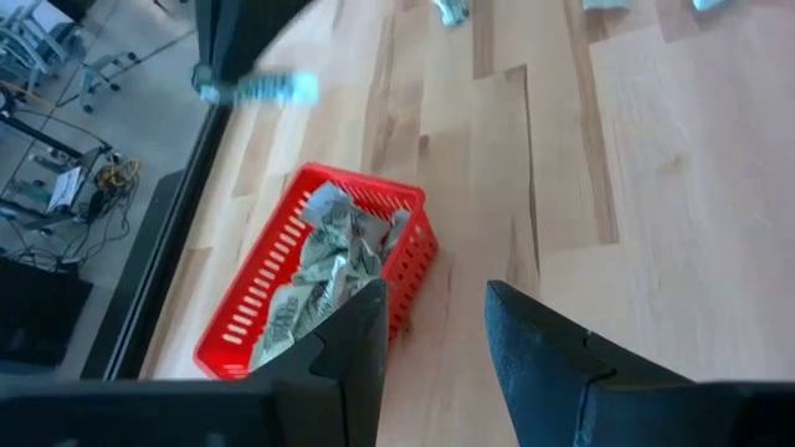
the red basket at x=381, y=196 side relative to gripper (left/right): Left.
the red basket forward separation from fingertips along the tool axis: 5.9 inches.
